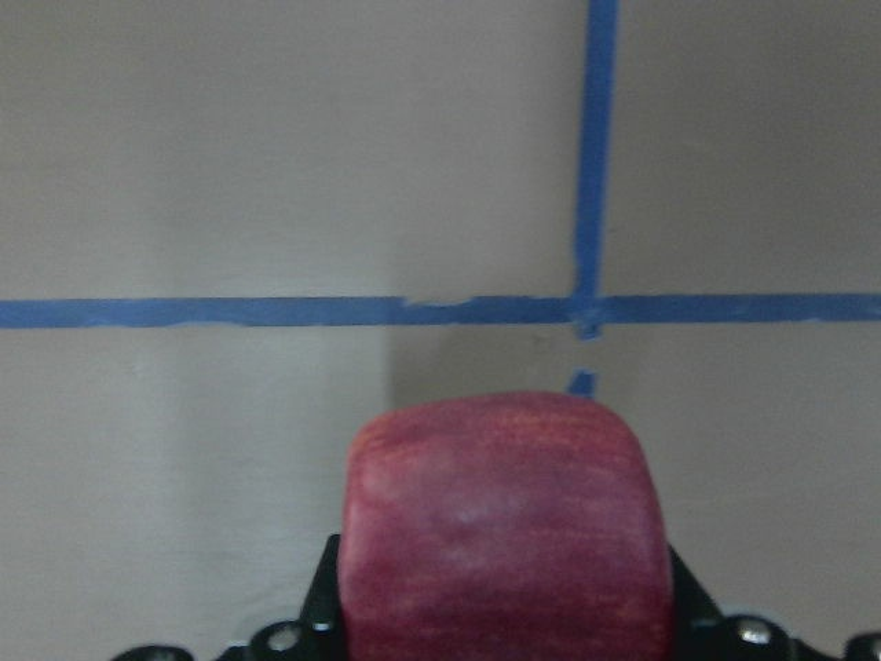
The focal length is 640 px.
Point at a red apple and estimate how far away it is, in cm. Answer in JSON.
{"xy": [503, 529], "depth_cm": 13.7}
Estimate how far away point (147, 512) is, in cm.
23.6
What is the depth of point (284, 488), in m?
0.236
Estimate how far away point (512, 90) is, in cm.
21.4
